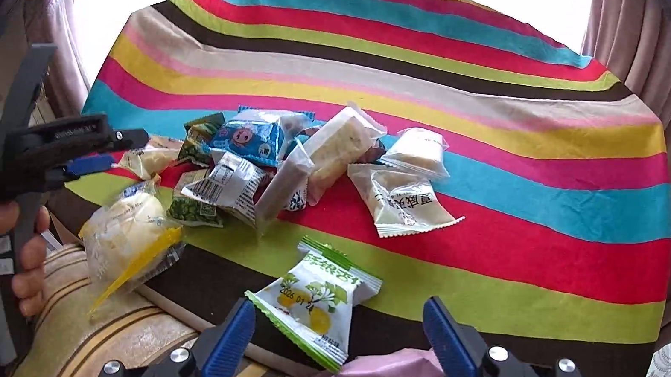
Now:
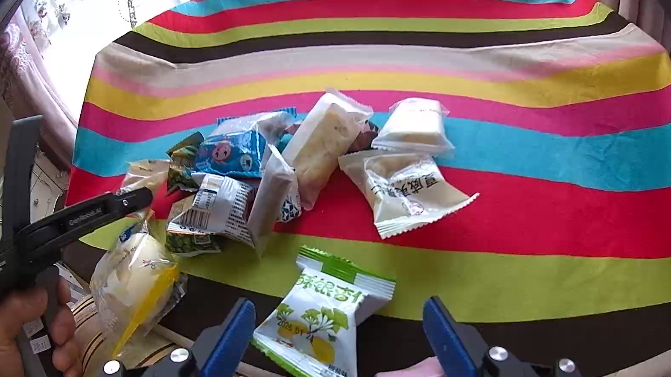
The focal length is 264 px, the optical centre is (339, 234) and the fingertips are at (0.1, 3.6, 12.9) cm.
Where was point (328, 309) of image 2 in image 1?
[331, 285]
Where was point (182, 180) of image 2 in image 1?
[195, 153]
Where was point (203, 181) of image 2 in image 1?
[223, 157]
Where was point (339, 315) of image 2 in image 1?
[340, 291]
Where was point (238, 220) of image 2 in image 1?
[248, 200]
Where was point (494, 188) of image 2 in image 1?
[476, 216]
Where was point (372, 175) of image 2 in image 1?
[377, 185]
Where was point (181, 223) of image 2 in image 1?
[194, 191]
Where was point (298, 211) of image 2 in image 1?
[303, 204]
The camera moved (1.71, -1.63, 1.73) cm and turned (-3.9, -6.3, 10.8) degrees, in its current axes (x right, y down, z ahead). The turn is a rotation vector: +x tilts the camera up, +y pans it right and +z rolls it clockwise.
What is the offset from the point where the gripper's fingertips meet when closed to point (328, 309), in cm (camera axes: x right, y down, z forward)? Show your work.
In image 1: (331, 285)
Lens distortion: small
With the camera's turn undone = (331, 285) rotated by (3.9, 6.3, -10.8) degrees = (368, 265)
Shift in y = 265 − 309 = -44 px
Pixels from centre = 265 − 234 = 31 px
Depth = (focal length × move down − pixels from centre × move ahead) / shift = (264 × (-1.63) − 31 × 1.73) / (-44) = (-430.32 − 53.63) / (-44) = -483.95 / (-44) = 11.0 cm
Right of the camera ≈ -0.5 cm
Down from the camera ≈ 3.3 cm
From the fingertips = (right, down, depth) − fingertips = (-0.5, 3.3, 11.0) − (0.1, 3.6, 12.9) = (-0.6, -0.3, -1.9) cm
Between the fingers? yes
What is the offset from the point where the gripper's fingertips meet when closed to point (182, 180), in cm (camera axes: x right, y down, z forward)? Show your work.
In image 1: (195, 153)
Lens distortion: noticeable, but triangulation still works here
With the camera's turn undone = (195, 153) rotated by (3.9, 6.3, -10.8) degrees = (215, 163)
Shift in x = 215 − 182 = 33 px
Pixels from centre = 215 − 339 = -124 px
Depth = (focal length × move right − pixels from centre × move ahead) / shift = (264 × 1.71 − (-124) × 1.73) / 33 = (451.44 − (-214.52)) / 33 = 665.96 / 33 = 20.2 cm
Right of the camera ≈ -14.2 cm
Down from the camera ≈ -4.8 cm
From the fingertips = (right, down, depth) − fingertips = (-14.2, -4.8, 20.2) − (0.1, 3.6, 12.9) = (-14.3, -8.4, 7.3) cm
Between the fingers? no
